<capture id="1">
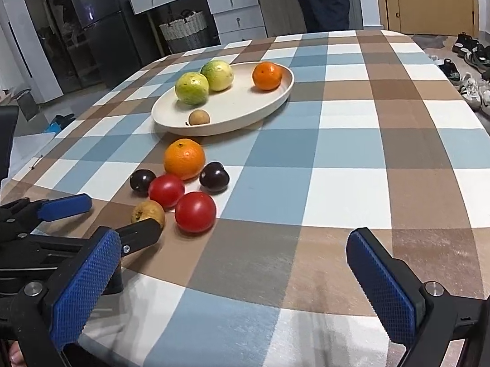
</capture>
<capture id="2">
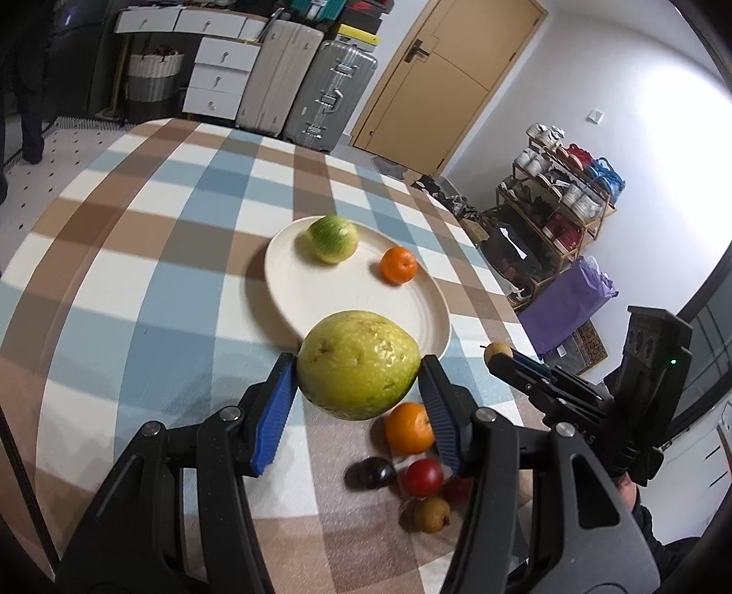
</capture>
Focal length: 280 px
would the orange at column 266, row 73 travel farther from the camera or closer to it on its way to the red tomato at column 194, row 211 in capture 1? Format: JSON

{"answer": "closer"}

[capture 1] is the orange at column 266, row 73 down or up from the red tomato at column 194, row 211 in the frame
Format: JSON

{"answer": "up"}

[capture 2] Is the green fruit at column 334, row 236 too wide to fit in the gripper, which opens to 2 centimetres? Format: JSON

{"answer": true}

